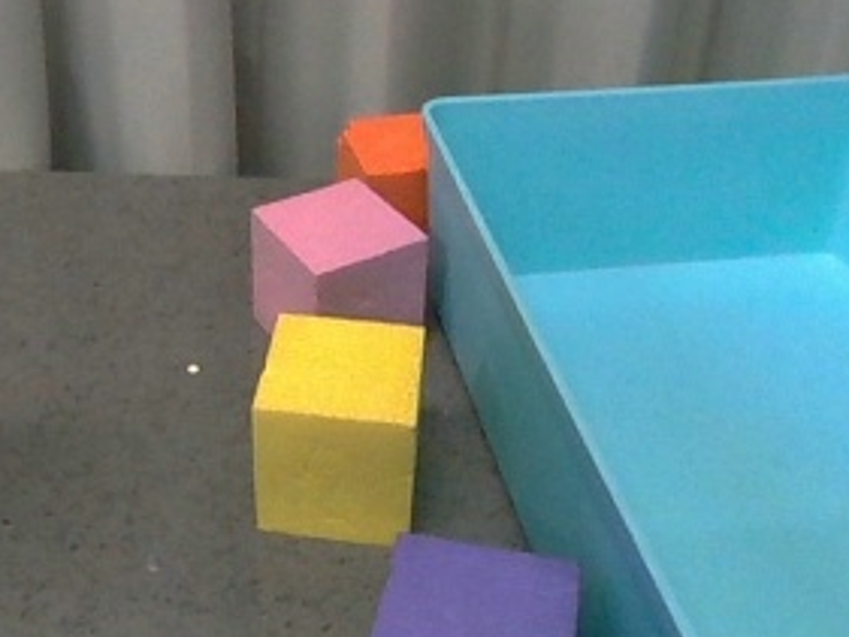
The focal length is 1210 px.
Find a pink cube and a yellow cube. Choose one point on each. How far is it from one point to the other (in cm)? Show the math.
Pink cube: at (333, 255), depth ≈ 50.9 cm
Yellow cube: at (333, 421), depth ≈ 41.7 cm
Difference in the image plane ≈ 5.3 cm
Depth difference = 50.9 - 41.7 = 9.2 cm
Straight-line distance = sqrt(difference in the image plane^2 + depth difference^2) = sqrt(5.3^2 + 9.2^2) = 10.6 cm
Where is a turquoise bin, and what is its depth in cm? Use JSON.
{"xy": [708, 294], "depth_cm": 58.1}
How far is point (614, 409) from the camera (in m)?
0.510
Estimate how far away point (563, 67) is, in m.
0.692
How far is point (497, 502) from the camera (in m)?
0.466
